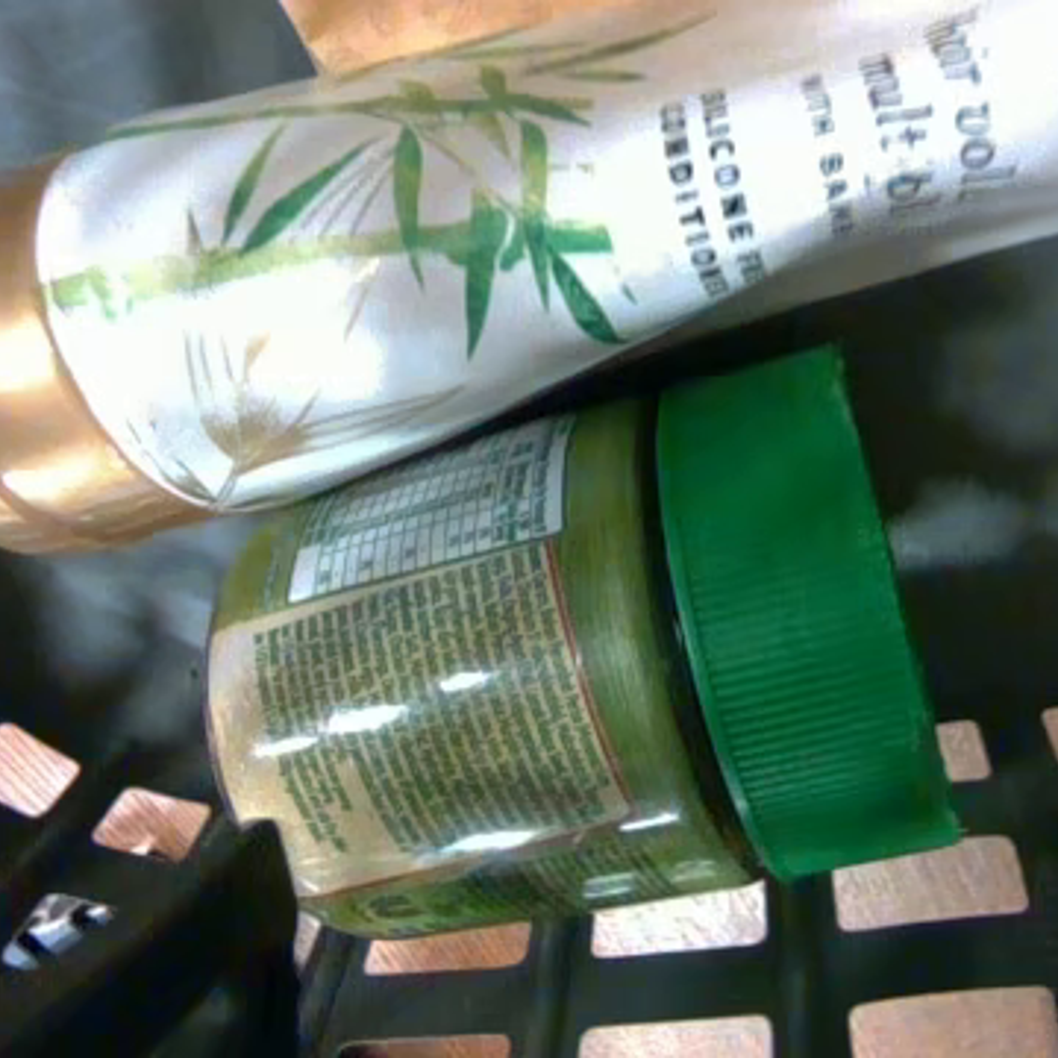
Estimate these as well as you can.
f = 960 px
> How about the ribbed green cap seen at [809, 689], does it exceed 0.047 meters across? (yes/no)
No
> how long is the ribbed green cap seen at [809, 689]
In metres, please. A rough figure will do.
0.06 meters
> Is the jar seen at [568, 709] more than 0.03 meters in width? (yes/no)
Yes
